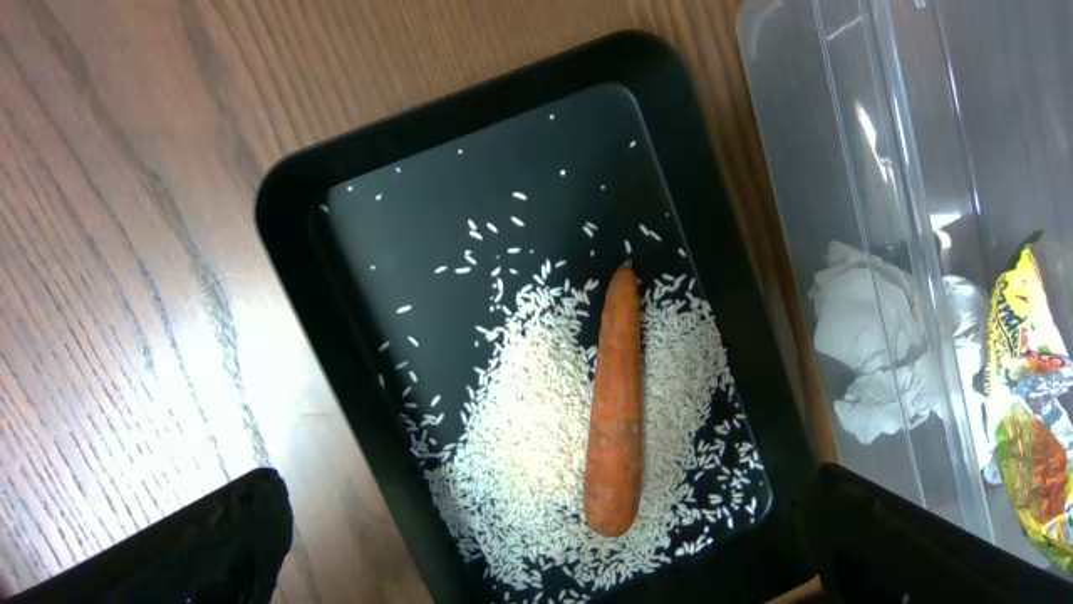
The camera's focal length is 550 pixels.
the carrot width across - 2.2 cm.
the carrot end-to-end length - 12.9 cm.
depth reading for the carrot - 25.6 cm.
